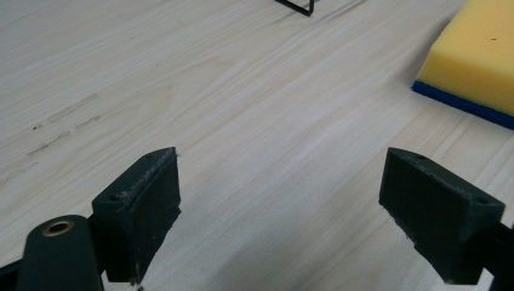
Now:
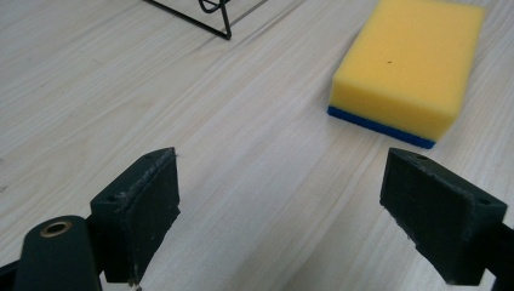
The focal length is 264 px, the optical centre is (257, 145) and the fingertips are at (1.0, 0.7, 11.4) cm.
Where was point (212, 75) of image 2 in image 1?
[293, 45]
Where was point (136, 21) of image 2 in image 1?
out of view
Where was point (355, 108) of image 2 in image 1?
[447, 83]
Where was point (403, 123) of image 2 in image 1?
[500, 101]
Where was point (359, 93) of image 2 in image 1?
[457, 66]
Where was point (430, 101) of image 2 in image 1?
out of view
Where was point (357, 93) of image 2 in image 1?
[454, 66]
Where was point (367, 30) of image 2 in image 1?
[468, 9]
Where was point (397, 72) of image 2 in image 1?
[502, 49]
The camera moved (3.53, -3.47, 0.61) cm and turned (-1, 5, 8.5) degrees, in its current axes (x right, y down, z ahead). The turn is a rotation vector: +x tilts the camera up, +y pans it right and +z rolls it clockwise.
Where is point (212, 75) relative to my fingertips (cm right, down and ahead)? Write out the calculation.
Same point in image 1: (293, 45)
Lens distortion: small
With the camera's turn undone = (293, 45) rotated by (1, -5, -8.5) degrees = (255, 38)
Shift in x = 255 - 212 = 43 px
Pixels from centre = 255 - 257 = -2 px
Depth = (focal length × move right - pixels from centre × move ahead) / shift = (264 × 3.53 - (-2) × 0.61) / 43 = (931.92 - (-1.22)) / 43 = 933.14 / 43 = 21.7 cm
Right of the camera = (x - centre x) × depth / focal length = (212 - 257) × 21.7 / 264 = -3.7 cm
Down from the camera = (y - centre y) × depth / focal length = (75 - 145) × 21.7 / 264 = -5.8 cm
Offset = (right, down, depth) - fingertips = (-3.7, -5.8, 21.7) - (1.0, 0.7, 11.4) = (-4.7, -6.5, 10.3) cm
If I closed now, would that point be between the fingertips? no
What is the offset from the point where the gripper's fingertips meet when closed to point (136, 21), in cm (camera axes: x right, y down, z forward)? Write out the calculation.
Same point in image 1: out of view, so can't triangulate
Estimated depth ≈ 28.1 cm
Right of the camera ≈ -13.0 cm
Down from the camera ≈ -13.4 cm
Offset = (right, down, depth) - fingertips = (-13.0, -13.4, 28.1) - (1.0, 0.7, 11.4) = (-14.0, -14.1, 16.7) cm
If I closed now, would that point be between the fingertips? no
